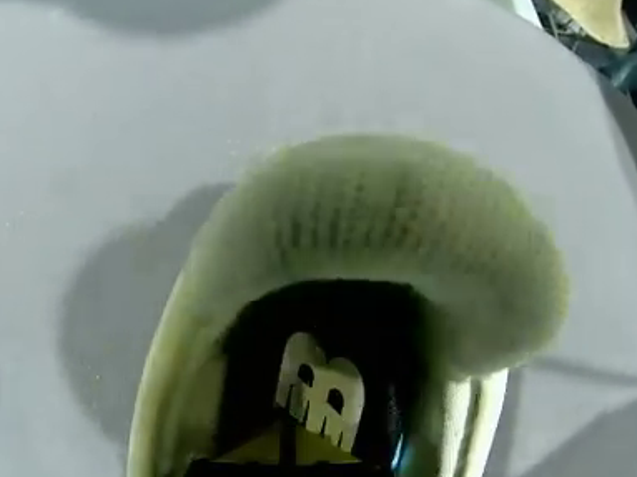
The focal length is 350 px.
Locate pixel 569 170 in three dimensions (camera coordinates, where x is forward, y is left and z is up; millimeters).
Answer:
(195, -171, 55)

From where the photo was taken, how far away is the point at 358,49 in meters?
0.179

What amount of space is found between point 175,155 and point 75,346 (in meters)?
0.097

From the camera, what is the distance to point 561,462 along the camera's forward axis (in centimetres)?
15.2

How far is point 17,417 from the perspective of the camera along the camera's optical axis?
107 mm

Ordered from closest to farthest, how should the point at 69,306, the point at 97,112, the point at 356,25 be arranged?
the point at 69,306 < the point at 97,112 < the point at 356,25

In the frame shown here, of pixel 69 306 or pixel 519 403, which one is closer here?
pixel 69 306

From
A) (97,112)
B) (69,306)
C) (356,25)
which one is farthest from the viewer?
(356,25)

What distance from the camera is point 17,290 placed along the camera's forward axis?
12.2cm

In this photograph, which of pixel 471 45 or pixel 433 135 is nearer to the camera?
pixel 433 135

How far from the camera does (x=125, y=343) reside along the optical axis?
0.420 feet

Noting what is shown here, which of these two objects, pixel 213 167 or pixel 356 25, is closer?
pixel 213 167

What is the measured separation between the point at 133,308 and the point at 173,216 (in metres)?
0.043

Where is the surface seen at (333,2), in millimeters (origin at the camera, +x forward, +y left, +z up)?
(186, -11, 151)

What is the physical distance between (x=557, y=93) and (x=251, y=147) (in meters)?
0.234

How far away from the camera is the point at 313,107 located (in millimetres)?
165

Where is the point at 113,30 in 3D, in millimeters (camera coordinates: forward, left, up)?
(158, 117, 132)

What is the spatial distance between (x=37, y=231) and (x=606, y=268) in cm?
34.1

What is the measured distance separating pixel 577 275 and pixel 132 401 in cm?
25.6

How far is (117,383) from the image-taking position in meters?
0.123

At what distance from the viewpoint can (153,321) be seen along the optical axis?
0.435 ft

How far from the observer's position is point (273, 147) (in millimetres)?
157

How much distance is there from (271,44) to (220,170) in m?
0.081
